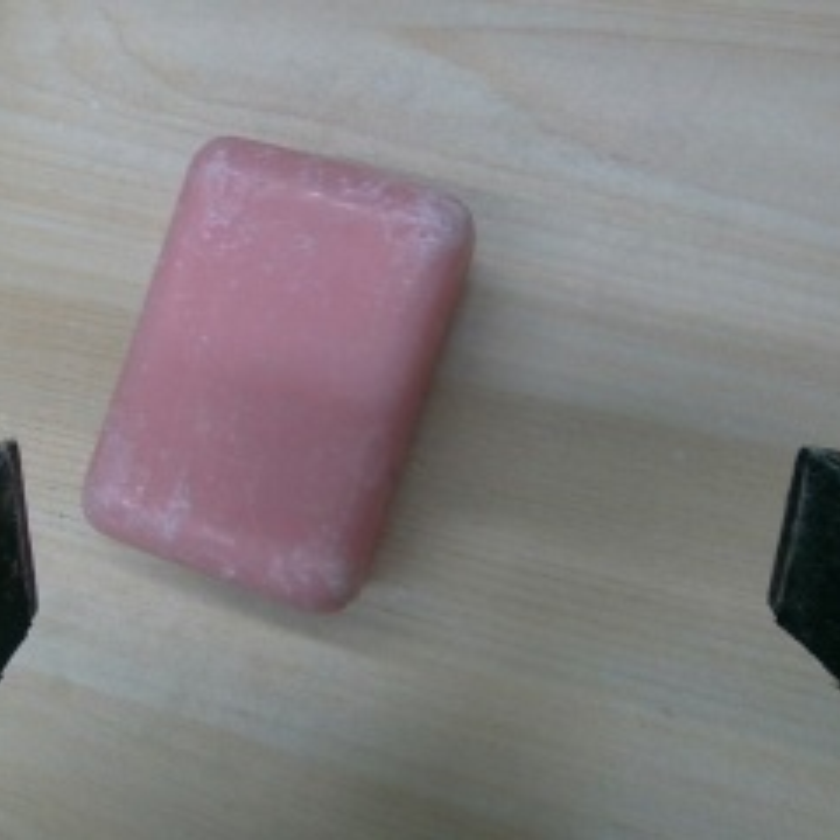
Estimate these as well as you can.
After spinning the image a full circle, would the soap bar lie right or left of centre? left
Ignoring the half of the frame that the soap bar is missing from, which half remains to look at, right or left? left
